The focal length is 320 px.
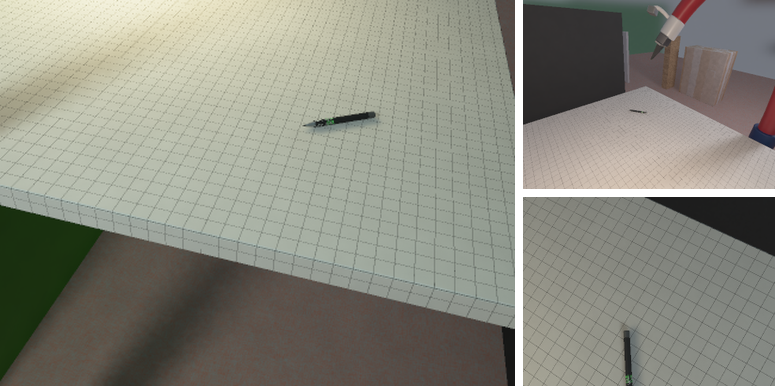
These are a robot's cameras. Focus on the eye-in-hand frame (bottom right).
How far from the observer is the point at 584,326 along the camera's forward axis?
440 millimetres

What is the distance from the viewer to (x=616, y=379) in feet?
1.35

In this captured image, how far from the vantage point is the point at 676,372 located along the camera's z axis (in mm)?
403

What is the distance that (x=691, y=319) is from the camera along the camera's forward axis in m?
0.42

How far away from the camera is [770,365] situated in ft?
1.27

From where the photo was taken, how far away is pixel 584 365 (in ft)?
1.39

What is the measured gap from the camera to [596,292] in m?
0.45
